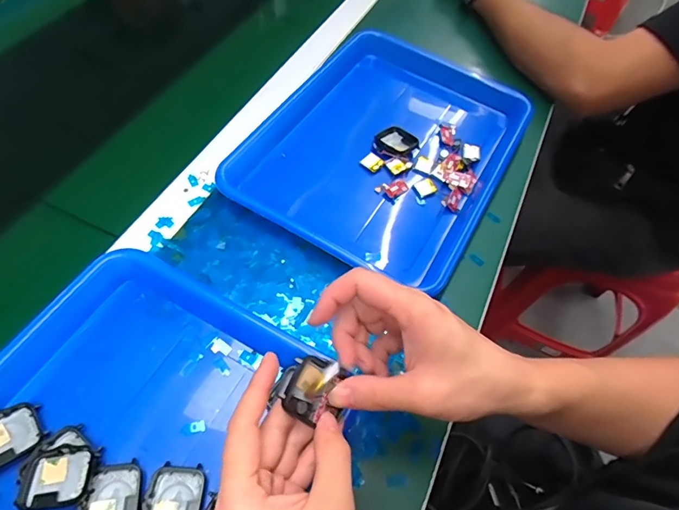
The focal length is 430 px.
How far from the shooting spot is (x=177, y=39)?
1197mm

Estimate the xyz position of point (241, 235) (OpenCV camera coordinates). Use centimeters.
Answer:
(-9.7, -1.9, 42.8)

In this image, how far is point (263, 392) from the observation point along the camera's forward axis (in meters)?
0.24

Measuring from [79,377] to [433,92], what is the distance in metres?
0.51

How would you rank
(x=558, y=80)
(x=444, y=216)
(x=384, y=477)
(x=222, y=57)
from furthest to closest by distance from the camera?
1. (x=222, y=57)
2. (x=558, y=80)
3. (x=444, y=216)
4. (x=384, y=477)

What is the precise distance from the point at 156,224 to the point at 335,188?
0.608ft

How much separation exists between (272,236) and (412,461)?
23.6 cm

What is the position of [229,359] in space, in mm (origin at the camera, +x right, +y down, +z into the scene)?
(-91, 86, 360)

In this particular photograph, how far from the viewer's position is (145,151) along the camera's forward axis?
654 millimetres

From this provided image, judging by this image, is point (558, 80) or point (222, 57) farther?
point (222, 57)

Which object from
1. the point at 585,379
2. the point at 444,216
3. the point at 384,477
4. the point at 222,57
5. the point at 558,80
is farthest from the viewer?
the point at 222,57

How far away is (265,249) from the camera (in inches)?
16.62

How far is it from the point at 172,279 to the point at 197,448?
5.36 inches

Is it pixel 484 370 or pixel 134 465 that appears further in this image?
pixel 134 465

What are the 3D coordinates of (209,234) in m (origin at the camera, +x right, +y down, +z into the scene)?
(-0.127, -0.020, 0.423)

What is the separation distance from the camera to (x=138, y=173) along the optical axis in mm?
663

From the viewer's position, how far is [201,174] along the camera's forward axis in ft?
1.51

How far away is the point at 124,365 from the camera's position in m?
0.35

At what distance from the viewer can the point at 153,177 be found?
672 mm

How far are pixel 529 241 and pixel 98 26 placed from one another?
1143mm

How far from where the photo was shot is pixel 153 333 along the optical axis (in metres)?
0.36

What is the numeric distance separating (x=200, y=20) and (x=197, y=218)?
997 mm

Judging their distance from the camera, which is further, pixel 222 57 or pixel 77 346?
pixel 222 57
